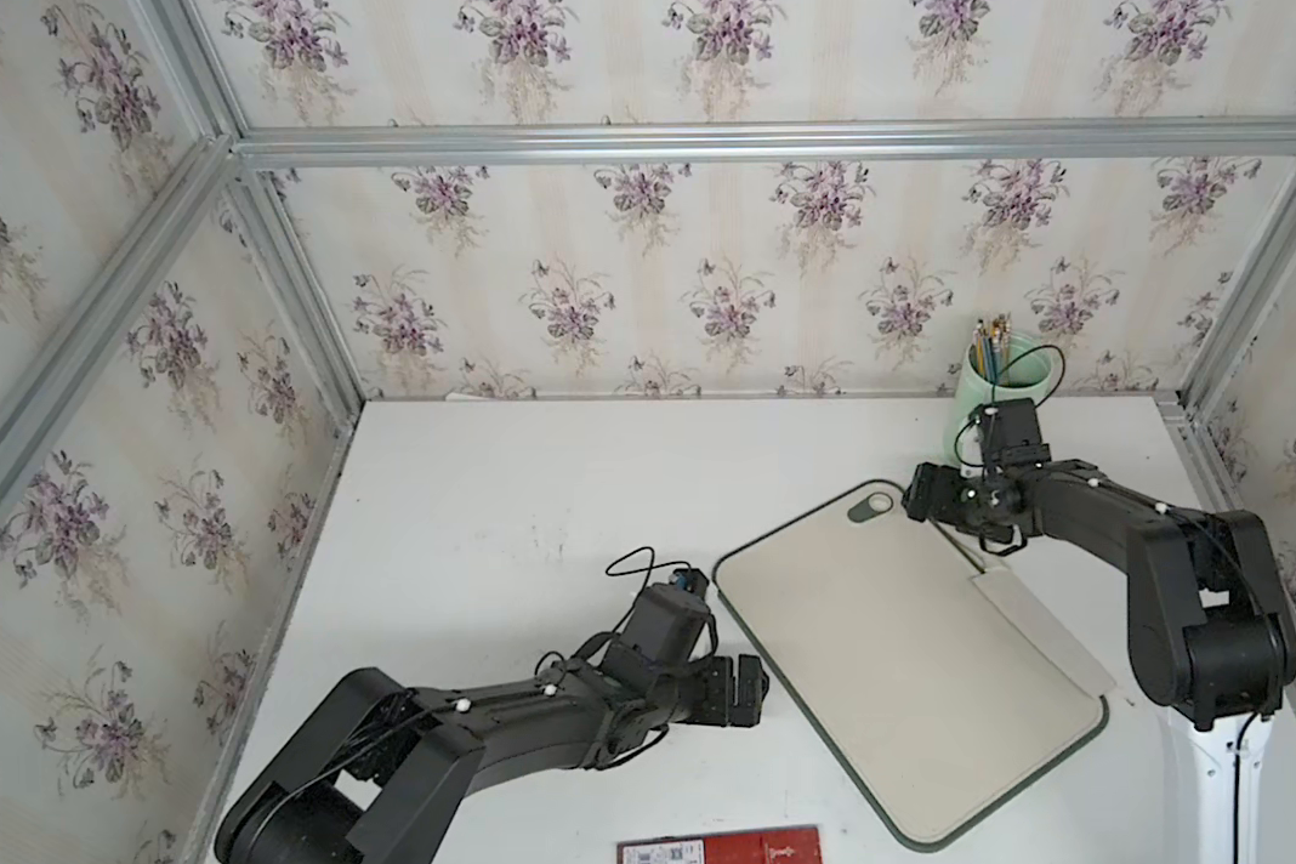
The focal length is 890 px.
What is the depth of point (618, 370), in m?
1.24
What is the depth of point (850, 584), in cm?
102.8
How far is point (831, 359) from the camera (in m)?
1.24
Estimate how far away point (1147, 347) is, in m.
1.22
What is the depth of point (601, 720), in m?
0.65
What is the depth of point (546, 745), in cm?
59.8
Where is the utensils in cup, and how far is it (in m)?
(992, 340), 1.049 m
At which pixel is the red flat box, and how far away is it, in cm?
(697, 860), 82.4 cm
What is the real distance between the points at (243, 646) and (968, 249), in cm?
98.2
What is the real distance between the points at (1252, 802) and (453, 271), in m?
1.01
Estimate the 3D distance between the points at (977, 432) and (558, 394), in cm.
60.6
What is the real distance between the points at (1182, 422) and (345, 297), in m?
1.15
